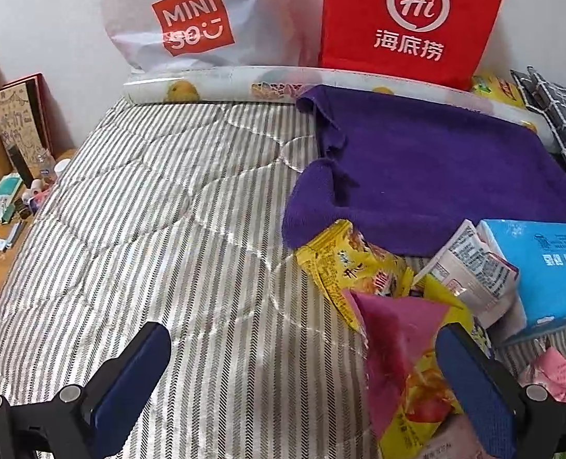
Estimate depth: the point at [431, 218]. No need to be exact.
The camera is separated from the point at [431, 218] by 219 millimetres.
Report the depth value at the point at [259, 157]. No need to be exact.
The point at [259, 157] has a depth from the camera of 314 millimetres.
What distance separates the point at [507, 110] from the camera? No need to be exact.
The point at [507, 110] appears at a camera distance of 355 millimetres.
